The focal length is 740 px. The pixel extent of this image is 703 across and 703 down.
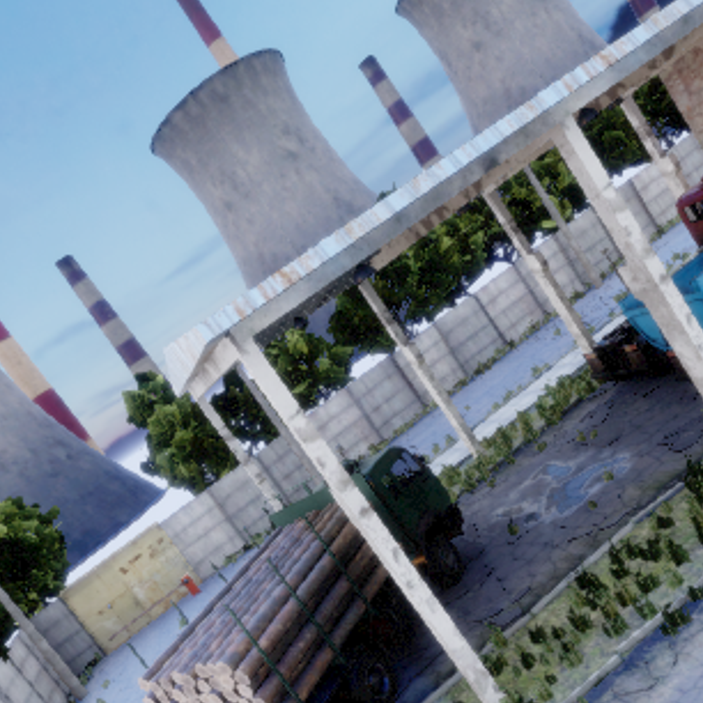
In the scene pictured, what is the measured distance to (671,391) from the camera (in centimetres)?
2116

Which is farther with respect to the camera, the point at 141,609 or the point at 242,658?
the point at 141,609

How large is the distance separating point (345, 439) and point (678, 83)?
21.6 m

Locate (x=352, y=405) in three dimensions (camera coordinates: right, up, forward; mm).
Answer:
(-20, -3128, 39303)

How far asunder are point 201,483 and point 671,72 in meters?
31.9

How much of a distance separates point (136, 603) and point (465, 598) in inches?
930

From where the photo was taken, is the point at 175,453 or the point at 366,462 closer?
the point at 366,462

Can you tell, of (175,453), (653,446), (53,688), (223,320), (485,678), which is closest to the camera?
(223,320)

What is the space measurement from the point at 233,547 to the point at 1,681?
12928 millimetres

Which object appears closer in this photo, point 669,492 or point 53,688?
point 669,492

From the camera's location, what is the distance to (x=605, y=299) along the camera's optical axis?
37928 millimetres

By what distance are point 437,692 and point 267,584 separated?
3.98 meters

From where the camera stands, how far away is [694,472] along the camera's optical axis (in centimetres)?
1574

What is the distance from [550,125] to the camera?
43.7 ft

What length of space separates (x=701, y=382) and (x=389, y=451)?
24.1 ft

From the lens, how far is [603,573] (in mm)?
14436

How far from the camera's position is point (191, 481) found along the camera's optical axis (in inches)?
1745

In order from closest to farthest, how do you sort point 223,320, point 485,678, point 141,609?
point 223,320, point 485,678, point 141,609

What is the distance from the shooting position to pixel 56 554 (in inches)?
1845

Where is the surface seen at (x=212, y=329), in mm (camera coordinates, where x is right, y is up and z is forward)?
(-2075, 253, 10905)

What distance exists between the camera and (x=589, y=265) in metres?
41.8

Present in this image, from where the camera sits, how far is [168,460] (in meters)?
50.1

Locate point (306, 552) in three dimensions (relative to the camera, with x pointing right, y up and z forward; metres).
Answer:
(-0.96, -4.24, 14.84)
